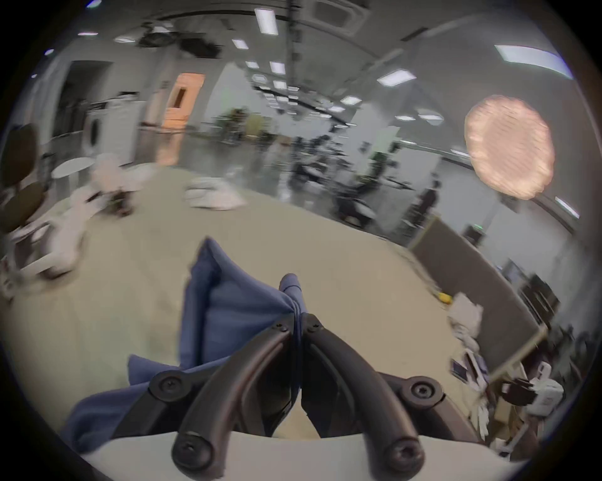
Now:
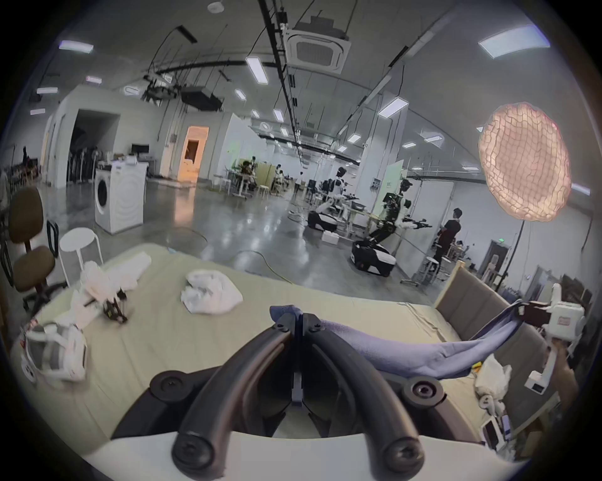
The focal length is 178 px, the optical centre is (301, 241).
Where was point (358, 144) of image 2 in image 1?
[353, 107]
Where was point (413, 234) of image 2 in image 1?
[394, 194]
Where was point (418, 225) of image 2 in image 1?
[401, 186]
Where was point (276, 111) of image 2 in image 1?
[275, 64]
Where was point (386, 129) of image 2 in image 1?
[383, 96]
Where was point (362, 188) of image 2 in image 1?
[350, 148]
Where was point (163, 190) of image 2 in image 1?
[148, 135]
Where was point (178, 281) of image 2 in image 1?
[181, 186]
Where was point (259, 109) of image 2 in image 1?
[257, 60]
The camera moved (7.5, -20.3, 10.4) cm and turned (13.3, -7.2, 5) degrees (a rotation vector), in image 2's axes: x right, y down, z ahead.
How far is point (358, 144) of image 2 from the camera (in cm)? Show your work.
In image 1: (353, 107)
Lens distortion: too large to triangulate
Depth by eye ≈ 632.5 cm
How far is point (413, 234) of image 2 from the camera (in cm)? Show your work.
In image 1: (394, 194)
Lens distortion: too large to triangulate
Depth by eye ≈ 285.3 cm
